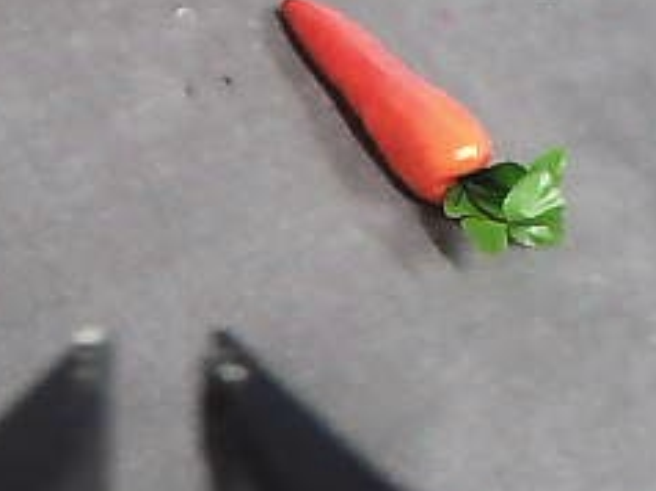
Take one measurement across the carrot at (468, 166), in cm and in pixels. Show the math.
True span ≈ 13.4 cm
Opposite edges: (319, 73), (564, 226)
Apparent span = √((564 − 319)² + (226 − 73)²) = 289 px
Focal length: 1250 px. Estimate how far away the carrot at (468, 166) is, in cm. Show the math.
Distance from the camera = focal length × true span ÷ apparent span = 1250 × 13.4 ÷ 289 = 58.0 cm
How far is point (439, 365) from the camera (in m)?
0.504
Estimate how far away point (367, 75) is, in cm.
58.7
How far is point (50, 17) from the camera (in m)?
0.578
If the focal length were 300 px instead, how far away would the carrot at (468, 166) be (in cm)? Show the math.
Distance from the camera = focal length × true span ÷ apparent span = 300 × 13.4 ÷ 289 = 13.9 cm
